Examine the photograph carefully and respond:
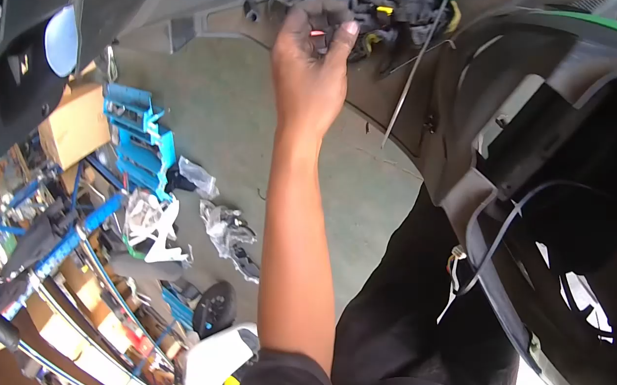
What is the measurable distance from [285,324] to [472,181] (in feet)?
0.724

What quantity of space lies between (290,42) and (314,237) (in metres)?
0.183

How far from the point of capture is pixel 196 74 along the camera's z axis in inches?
48.65

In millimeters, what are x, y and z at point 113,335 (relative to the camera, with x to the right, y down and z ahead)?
(-1843, 1194, 2085)

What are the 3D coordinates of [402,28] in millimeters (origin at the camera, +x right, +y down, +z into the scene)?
(130, -255, 399)

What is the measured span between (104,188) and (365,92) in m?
2.304

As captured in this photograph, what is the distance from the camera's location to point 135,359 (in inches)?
110.93

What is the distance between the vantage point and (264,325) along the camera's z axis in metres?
0.290

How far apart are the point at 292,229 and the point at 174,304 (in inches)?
107.97

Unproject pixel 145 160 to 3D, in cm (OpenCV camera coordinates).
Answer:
(-95.3, -19.3, 156.6)

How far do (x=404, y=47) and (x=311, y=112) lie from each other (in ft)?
0.874

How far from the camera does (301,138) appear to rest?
0.852ft

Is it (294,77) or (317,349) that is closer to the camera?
(294,77)

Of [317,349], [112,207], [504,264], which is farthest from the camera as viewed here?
[112,207]

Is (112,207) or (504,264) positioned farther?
(112,207)

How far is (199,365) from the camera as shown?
4.566 feet

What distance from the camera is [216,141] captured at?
4.587 feet

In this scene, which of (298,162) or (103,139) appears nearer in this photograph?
(298,162)

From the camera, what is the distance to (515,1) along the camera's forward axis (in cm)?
27.8

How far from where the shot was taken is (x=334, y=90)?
9.66 inches

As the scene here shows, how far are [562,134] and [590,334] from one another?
32.9 centimetres

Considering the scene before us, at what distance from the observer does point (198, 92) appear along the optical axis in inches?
50.46

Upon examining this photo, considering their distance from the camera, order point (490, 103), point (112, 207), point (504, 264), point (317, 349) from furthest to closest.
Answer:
1. point (112, 207)
2. point (504, 264)
3. point (317, 349)
4. point (490, 103)
